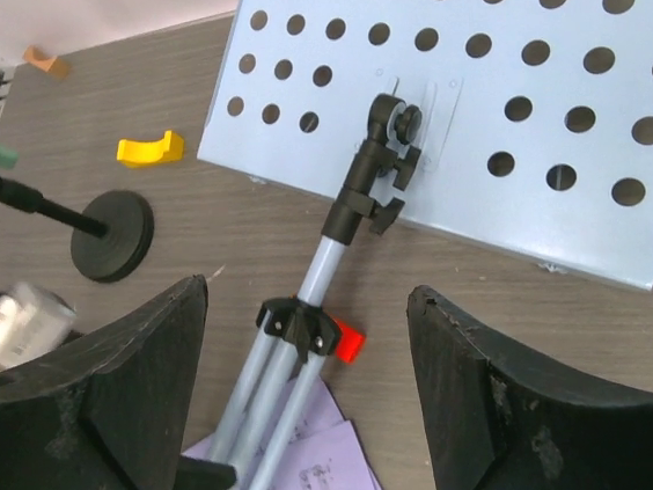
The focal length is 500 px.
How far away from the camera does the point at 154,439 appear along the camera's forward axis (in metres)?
0.103

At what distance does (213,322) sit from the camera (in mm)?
489

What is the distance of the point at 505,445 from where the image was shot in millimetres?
76

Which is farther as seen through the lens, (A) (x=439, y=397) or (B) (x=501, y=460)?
(A) (x=439, y=397)

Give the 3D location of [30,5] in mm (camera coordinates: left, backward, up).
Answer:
(393, -643, 318)

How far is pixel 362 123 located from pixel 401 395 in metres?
0.228

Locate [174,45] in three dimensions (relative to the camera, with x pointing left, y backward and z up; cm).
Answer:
(19.6, -63.3, 25.6)

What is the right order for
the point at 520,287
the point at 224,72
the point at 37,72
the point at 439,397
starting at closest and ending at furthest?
the point at 439,397, the point at 520,287, the point at 224,72, the point at 37,72

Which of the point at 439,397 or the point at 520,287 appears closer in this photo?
the point at 439,397

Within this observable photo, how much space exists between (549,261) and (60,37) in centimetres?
71.1

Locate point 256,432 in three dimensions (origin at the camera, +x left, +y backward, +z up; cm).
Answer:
(5.2, -36.9, -13.8)

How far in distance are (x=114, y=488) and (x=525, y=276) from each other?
372 millimetres

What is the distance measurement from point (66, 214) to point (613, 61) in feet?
1.640

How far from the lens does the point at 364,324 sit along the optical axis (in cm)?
43.5

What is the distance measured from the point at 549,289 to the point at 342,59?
0.259 m

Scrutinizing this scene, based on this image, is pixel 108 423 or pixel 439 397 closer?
pixel 108 423

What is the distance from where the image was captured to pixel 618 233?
34.1cm

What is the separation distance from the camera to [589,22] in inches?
14.02

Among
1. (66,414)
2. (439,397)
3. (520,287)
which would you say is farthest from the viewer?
(520,287)

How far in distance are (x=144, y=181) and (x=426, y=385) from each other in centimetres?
52.5

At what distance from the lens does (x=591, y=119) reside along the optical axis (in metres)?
0.356

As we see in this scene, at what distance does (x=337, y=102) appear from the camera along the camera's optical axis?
0.440 m

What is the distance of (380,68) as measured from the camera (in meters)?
0.424
